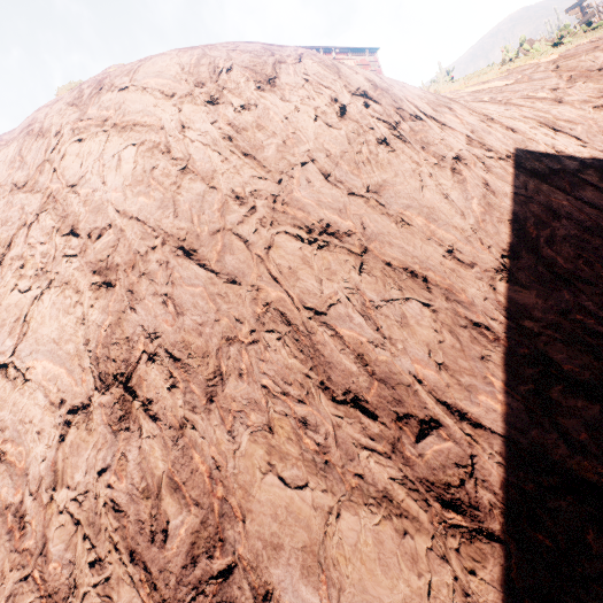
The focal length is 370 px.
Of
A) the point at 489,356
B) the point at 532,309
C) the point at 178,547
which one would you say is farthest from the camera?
the point at 532,309

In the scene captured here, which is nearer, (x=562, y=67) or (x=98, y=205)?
(x=98, y=205)

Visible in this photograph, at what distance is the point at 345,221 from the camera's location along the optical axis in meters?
4.08

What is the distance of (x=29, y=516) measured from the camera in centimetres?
272

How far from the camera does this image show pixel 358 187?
14.3 feet

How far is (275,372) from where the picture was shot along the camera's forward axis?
3147 millimetres

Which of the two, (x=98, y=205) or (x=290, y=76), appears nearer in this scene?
(x=98, y=205)

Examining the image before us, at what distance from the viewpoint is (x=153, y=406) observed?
3.07 meters

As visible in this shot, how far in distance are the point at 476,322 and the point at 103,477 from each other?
347 cm

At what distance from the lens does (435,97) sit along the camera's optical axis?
552 centimetres

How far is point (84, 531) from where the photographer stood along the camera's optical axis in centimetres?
261

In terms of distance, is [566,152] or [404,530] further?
[566,152]

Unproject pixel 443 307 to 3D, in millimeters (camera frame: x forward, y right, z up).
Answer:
(3625, 1352, -52)

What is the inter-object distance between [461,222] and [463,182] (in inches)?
24.1

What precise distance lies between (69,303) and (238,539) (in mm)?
2961

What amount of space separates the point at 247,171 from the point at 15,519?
4029 mm

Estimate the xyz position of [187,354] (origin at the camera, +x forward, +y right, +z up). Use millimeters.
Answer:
(3287, -1042, -479)

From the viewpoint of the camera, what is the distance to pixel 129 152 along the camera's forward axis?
4.90m

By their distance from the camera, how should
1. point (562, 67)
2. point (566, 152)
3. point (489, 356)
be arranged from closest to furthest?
point (489, 356) → point (566, 152) → point (562, 67)

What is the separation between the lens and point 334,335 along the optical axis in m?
3.33

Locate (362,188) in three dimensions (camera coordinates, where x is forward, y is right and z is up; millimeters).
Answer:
(4345, 699, 1321)

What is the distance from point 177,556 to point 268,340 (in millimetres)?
1709

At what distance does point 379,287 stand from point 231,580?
2.62 meters
